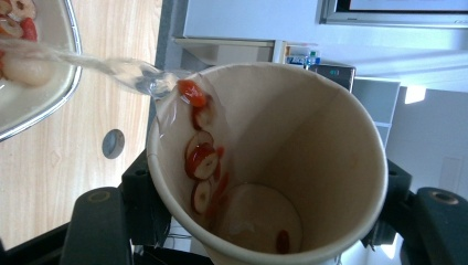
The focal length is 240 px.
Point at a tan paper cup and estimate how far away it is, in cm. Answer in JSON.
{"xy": [305, 150], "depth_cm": 12.4}
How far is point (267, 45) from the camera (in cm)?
143.7
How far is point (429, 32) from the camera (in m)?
1.210
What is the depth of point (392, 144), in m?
1.973
